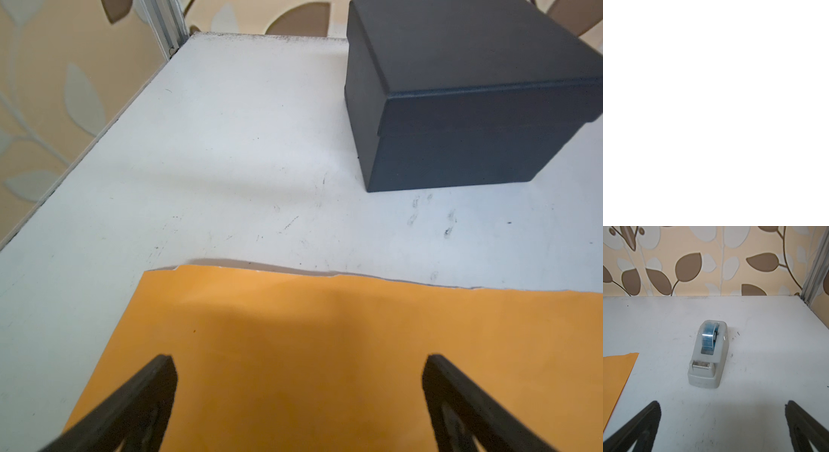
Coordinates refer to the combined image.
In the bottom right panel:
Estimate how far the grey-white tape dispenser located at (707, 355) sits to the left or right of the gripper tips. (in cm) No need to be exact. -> 2 left
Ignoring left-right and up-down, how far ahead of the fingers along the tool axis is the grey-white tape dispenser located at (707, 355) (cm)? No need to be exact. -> 12
